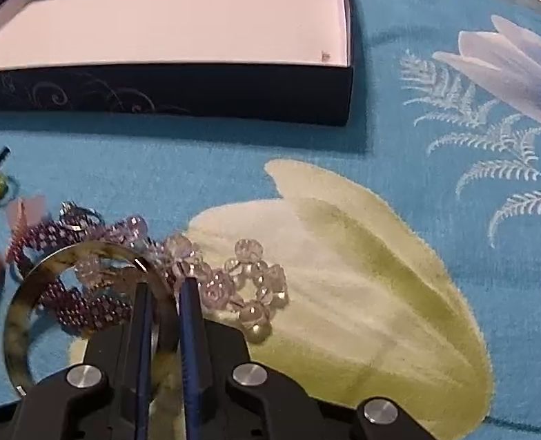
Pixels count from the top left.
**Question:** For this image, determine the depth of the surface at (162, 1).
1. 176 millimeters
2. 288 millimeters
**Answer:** 2

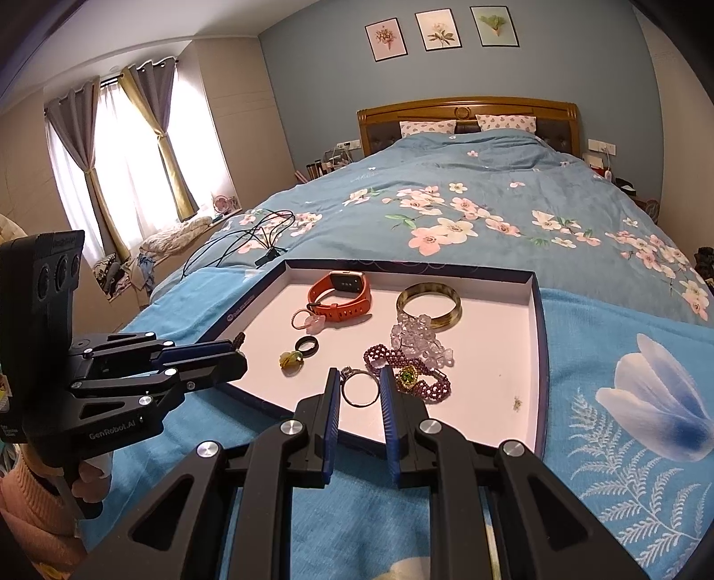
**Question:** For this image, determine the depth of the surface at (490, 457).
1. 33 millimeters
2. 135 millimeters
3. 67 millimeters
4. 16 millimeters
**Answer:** 3

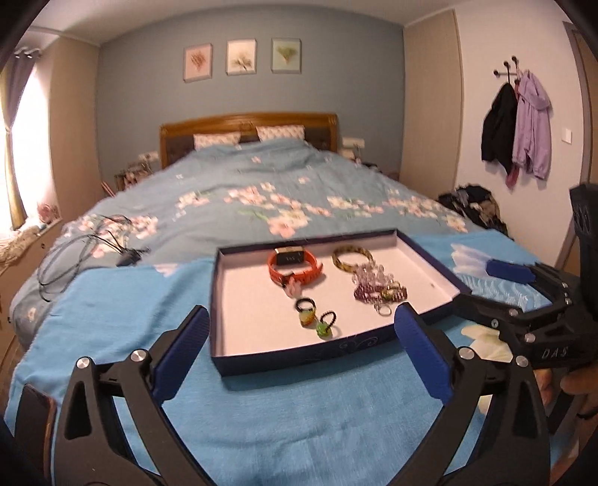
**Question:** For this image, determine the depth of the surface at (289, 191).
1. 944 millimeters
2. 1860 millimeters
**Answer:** 1

